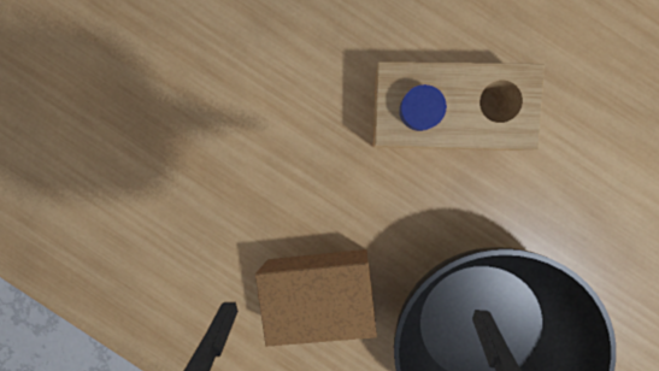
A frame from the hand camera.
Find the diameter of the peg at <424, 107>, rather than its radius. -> 2.4 centimetres
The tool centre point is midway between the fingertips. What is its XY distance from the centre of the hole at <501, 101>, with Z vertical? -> 11.2 centimetres
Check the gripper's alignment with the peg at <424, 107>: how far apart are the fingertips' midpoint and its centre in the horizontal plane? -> 8.0 centimetres
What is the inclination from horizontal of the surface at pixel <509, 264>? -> 45 deg
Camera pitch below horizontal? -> 82 deg
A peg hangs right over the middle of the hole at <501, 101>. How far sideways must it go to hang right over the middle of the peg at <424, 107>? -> 4.6 centimetres
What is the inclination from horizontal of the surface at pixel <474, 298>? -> 0 deg
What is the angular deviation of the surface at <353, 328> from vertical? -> 90 deg
